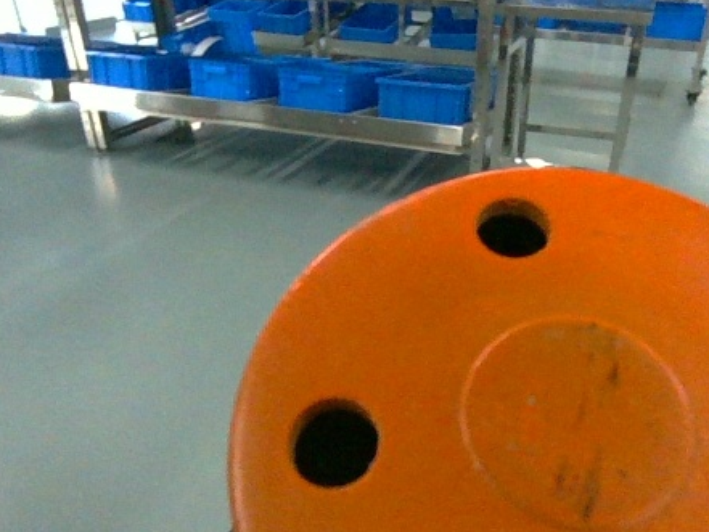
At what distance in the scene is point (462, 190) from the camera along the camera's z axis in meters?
0.088

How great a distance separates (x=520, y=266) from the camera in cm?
8.1

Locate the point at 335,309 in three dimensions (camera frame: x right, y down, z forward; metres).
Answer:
(-0.002, 0.005, 0.081)

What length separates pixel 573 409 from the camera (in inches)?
2.71

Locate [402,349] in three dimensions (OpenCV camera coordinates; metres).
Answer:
(0.006, 0.010, 0.077)

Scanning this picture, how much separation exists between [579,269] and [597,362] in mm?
13

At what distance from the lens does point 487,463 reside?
0.068m

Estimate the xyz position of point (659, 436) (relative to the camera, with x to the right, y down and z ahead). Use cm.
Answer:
(3.3, 1.8, 6.6)

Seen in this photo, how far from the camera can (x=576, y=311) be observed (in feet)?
0.248

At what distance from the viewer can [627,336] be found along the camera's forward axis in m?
0.073

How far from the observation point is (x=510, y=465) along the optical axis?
0.067m

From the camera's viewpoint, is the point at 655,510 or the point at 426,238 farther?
the point at 426,238

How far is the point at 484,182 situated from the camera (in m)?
0.090

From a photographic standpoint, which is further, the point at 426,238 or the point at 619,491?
the point at 426,238

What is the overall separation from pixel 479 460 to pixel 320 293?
0.028m

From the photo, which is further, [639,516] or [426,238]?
[426,238]

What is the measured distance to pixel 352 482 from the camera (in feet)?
0.232

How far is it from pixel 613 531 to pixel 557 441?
0.010 meters

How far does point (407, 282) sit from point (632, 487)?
35mm
